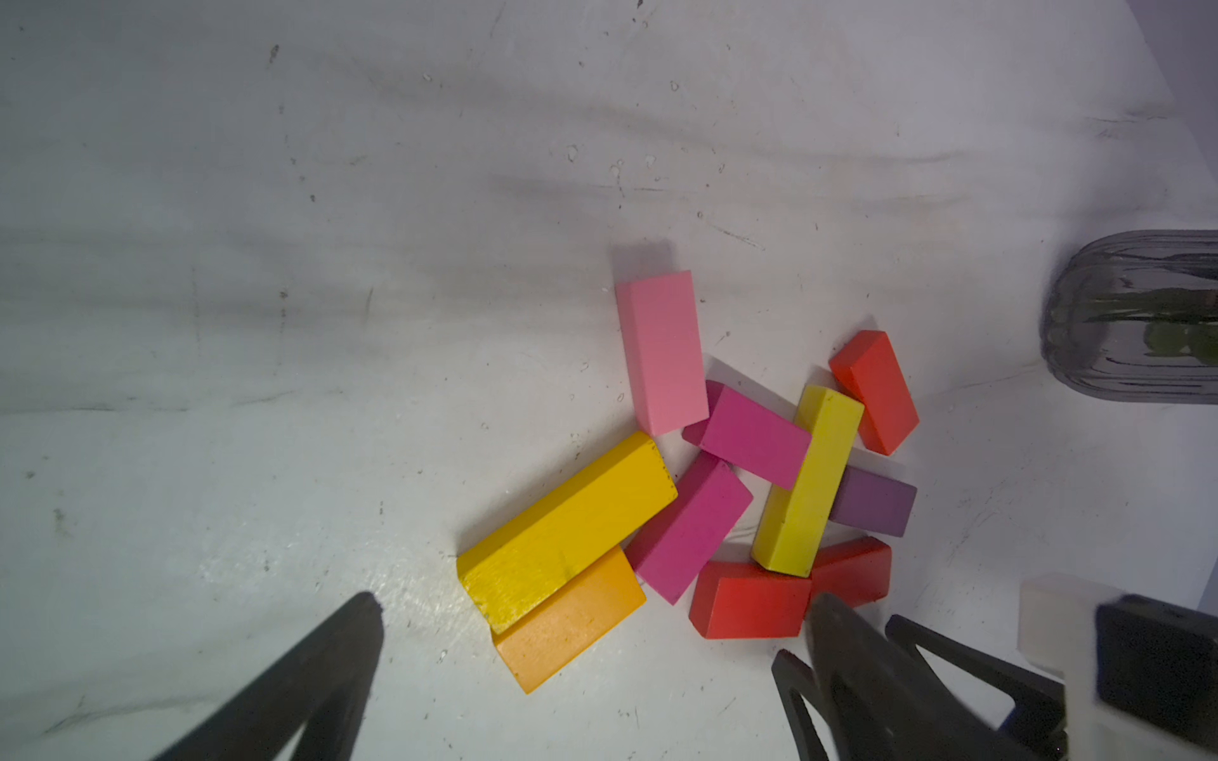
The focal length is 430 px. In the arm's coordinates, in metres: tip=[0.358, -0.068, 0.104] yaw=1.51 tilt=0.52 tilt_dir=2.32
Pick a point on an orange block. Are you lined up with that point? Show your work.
Orange block: at (569, 620)
Spot straight below the gripper: (524, 487)
Offset right in the image ~ 0.014 m
Offset up in the image ~ -0.049 m
Image right, in the arm's axes = (cos(yaw), sin(yaw)) = (cos(1.51), sin(1.51)) = (0.061, 0.998)
Image up, in the arm's axes = (-sin(yaw), cos(yaw)) = (-0.998, 0.061)
Move = offset right * image right + offset up * image up = 0.014 * (0.061, 0.998) + (-0.049) * (-0.998, 0.061) = (0.050, 0.011) m
Goal = tip + move = (0.358, -0.068) + (0.050, 0.011) = (0.408, -0.057) m
Distance to move = sqrt(0.050**2 + 0.011**2) = 0.051 m
Lined up (within 0.02 m)? 0.051 >= 0.02, so no
